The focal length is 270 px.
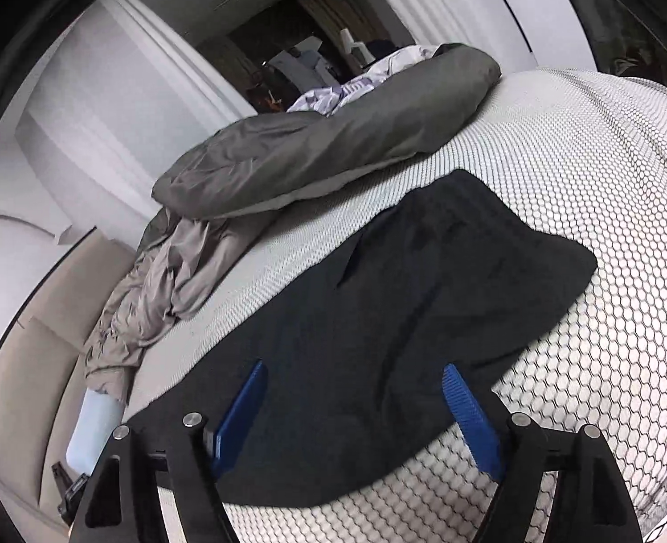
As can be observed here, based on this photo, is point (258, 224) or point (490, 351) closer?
point (490, 351)

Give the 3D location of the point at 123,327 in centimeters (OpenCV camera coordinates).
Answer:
(-87.7, 20.9, 86.4)

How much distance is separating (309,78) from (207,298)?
290.7 cm

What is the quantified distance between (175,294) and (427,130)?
2.665 feet

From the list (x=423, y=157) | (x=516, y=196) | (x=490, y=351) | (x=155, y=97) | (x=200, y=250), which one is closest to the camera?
(x=490, y=351)

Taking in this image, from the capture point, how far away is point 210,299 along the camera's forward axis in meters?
0.718

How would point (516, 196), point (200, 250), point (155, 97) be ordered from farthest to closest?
1. point (155, 97)
2. point (200, 250)
3. point (516, 196)

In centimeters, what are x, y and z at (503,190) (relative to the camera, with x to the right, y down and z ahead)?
(21.6, -10.9, 29.2)

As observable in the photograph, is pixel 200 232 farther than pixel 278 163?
Yes

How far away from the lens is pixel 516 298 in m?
0.188

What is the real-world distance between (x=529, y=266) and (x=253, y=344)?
1.185 ft

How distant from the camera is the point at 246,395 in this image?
0.297ft

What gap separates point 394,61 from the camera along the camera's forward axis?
3.569ft

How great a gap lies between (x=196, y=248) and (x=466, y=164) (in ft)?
2.343

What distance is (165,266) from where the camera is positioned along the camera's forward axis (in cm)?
78.4

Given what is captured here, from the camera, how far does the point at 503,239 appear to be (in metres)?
0.222

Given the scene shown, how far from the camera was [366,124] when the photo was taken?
1.553ft

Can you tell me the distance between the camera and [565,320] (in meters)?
0.152

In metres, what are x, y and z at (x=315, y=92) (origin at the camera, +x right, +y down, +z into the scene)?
(-0.098, -0.866, 1.112)

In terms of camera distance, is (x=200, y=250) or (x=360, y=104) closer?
(x=360, y=104)

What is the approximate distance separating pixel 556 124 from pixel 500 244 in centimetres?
31.4

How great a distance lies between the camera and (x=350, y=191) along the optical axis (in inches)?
22.71

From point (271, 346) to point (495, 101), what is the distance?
677mm
